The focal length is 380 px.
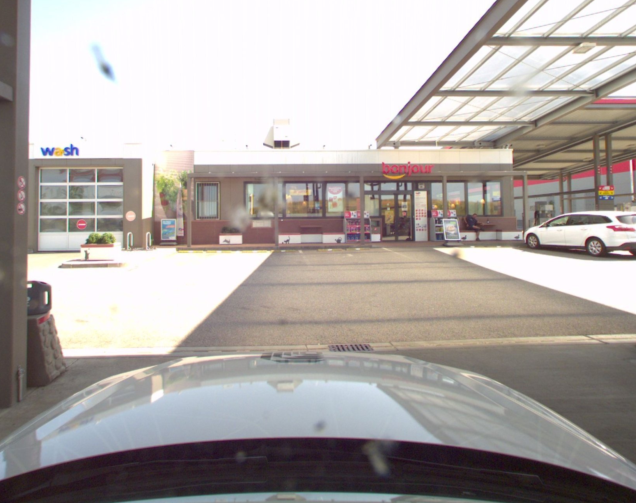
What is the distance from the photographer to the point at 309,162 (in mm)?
17517

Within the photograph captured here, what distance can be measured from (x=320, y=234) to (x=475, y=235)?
7224 millimetres

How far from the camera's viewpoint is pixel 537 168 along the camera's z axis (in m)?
32.1

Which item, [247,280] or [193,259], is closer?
[247,280]

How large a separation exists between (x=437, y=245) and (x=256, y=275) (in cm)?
968

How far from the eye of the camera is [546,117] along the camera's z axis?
1532 cm

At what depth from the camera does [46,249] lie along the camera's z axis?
1487cm

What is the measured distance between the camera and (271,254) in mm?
14201

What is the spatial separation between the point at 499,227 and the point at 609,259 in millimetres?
6478

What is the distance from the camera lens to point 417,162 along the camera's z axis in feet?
59.7

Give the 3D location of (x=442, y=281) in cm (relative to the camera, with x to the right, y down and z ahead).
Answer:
(272, 61, 877)

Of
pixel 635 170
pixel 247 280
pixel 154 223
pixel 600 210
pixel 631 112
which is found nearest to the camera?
pixel 247 280

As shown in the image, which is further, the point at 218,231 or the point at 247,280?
the point at 218,231

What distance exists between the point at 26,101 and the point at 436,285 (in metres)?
7.55

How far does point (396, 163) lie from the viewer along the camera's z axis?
18064mm

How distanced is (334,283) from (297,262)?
12.0 feet

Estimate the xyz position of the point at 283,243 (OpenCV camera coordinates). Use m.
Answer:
(-1.61, -0.40, 17.14)

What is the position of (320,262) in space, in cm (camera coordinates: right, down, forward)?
(4, 31, 1184)

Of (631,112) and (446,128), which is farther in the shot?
(631,112)

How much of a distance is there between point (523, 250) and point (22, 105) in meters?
16.0

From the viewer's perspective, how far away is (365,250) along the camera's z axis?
15.1m

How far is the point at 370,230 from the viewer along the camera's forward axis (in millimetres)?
17534

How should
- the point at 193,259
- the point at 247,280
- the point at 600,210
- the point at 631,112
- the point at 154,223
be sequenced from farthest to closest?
the point at 631,112, the point at 154,223, the point at 600,210, the point at 193,259, the point at 247,280
